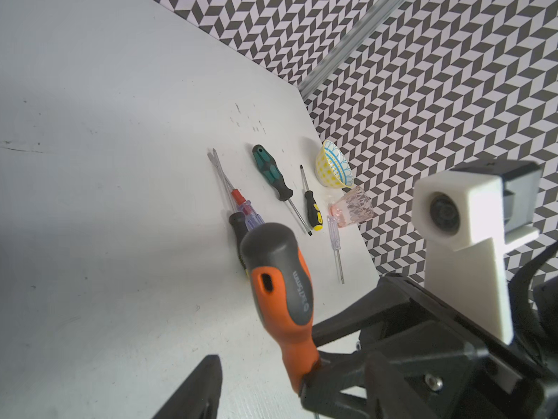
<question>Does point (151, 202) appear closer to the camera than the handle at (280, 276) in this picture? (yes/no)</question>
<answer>no</answer>
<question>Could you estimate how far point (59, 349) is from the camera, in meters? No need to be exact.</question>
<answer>Somewhere near 0.17 m.</answer>
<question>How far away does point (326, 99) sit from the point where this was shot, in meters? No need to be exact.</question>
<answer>It's about 0.78 m away.</answer>
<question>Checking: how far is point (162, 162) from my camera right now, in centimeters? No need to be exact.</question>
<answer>Point (162, 162) sits about 30 cm away.</answer>
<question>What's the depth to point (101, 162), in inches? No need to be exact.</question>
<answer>Depth: 10 in.</answer>
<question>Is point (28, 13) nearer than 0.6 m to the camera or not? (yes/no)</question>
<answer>yes</answer>
